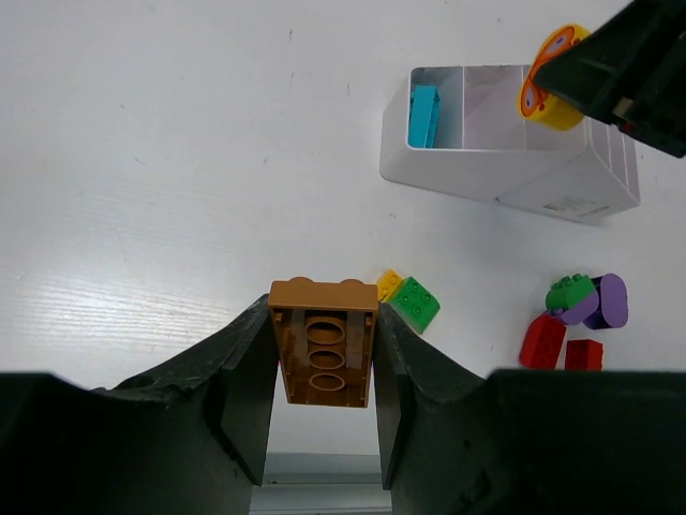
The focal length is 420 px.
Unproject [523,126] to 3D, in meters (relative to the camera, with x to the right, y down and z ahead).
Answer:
(0.165, -0.123, 0.381)

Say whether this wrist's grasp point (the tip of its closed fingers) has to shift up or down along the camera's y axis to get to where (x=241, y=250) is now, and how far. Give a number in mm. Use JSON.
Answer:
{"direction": "up", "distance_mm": 27}

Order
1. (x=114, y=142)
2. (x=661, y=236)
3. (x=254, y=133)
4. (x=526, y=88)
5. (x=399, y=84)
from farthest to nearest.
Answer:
(x=661, y=236) → (x=399, y=84) → (x=254, y=133) → (x=114, y=142) → (x=526, y=88)

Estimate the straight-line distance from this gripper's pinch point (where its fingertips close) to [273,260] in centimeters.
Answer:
26.0

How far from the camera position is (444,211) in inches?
18.50

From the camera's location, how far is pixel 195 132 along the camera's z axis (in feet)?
1.336

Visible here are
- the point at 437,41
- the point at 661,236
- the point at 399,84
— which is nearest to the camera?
the point at 399,84

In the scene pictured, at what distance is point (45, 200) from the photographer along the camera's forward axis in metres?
0.356

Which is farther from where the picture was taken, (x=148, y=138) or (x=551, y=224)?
(x=551, y=224)

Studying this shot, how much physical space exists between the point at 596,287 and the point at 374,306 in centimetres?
45.7

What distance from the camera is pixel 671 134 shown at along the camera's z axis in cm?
22.0

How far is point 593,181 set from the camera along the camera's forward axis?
0.418 m

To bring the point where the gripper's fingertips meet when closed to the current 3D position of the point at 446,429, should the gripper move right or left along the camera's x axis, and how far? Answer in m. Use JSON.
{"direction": "right", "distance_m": 0.018}

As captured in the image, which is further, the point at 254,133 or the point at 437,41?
the point at 437,41

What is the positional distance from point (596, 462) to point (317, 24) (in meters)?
0.533

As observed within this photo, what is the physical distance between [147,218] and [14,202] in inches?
4.09

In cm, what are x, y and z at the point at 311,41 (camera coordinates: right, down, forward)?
(-3.5, -24.7, 46.9)

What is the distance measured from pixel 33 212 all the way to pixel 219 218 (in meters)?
0.151

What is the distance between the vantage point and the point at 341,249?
424 millimetres

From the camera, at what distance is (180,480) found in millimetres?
64

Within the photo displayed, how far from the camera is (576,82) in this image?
0.249 meters

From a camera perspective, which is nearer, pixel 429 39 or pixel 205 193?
pixel 205 193

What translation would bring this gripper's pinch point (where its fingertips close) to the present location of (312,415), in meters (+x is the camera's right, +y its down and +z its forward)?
(-0.022, 0.123, 0.231)

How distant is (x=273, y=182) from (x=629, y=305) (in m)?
0.459

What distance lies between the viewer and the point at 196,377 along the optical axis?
0.078 metres

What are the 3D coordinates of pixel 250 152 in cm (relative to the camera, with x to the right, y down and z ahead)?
(-9.2, -10.8, 41.9)

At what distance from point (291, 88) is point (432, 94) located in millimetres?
152
